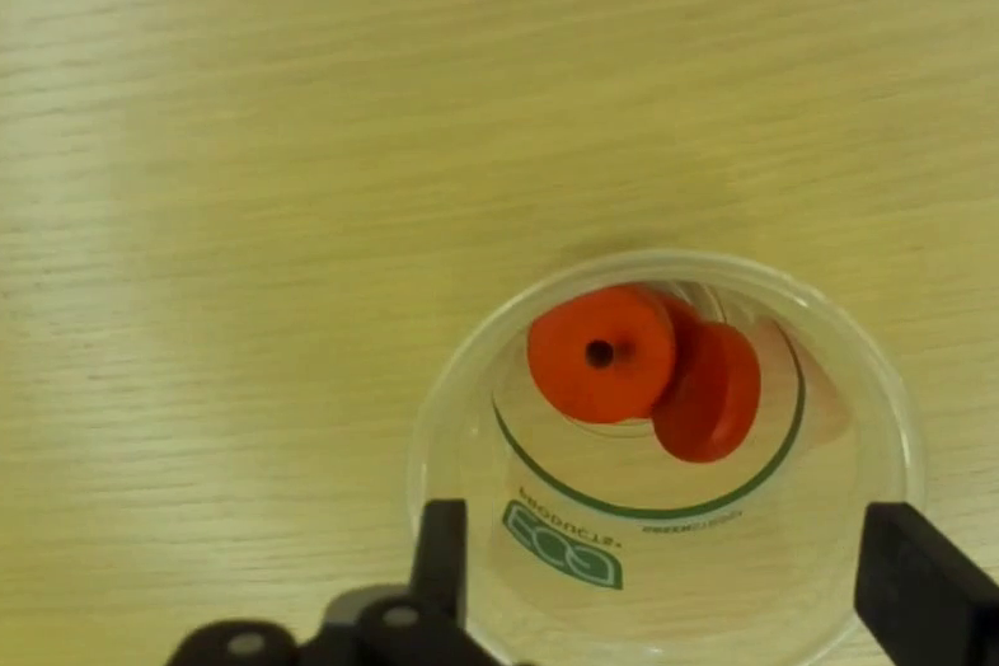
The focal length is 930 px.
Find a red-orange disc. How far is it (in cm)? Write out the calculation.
Position in the image: (703, 416)
Edge pixels: (686, 460), (736, 331)
Size in the image = √((736 − 686)² + (460 − 331)²) = 138 px
Physical size ≈ 3.6 cm
Depth = focal length × physical size / size in the image = 930 × 3.6 / 138 = 24.3 cm
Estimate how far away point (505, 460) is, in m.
0.283
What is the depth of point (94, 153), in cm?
26.3
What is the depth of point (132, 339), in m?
0.284
